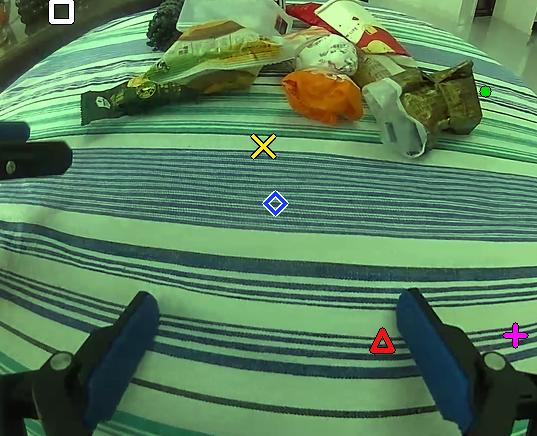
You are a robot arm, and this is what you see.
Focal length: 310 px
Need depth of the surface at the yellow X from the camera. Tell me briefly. Roughly 175 millimeters.
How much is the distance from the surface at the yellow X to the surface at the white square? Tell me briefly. approx 676 millimeters
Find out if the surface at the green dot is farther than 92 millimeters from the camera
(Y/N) Y
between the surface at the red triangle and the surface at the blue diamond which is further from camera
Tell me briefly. I think the surface at the blue diamond.
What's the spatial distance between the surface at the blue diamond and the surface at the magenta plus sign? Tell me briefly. That's roughly 131 millimeters.
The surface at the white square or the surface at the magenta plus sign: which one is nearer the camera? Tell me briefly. The surface at the magenta plus sign is in front.
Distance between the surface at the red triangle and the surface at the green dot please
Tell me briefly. It's about 262 millimeters.
